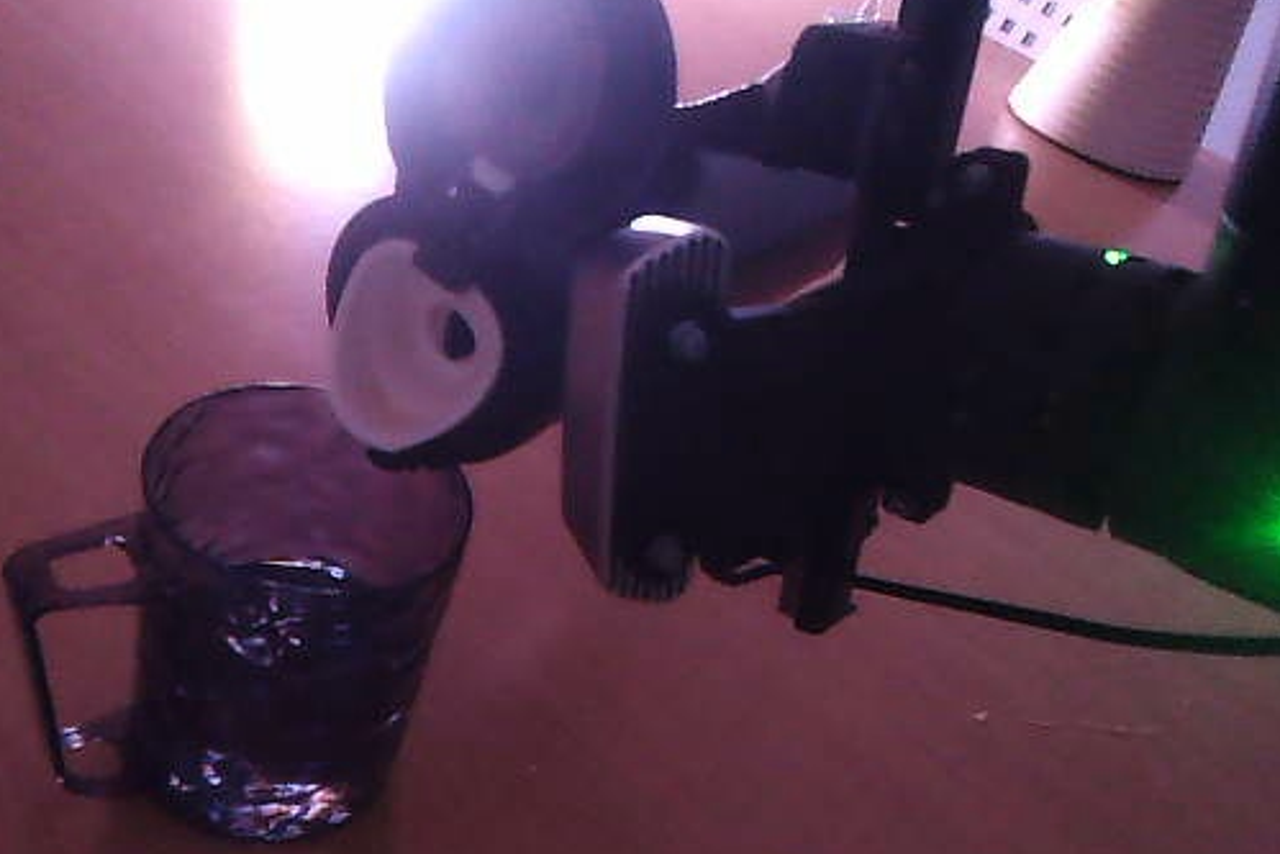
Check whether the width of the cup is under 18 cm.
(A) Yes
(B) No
A
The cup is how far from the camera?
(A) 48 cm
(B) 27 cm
B
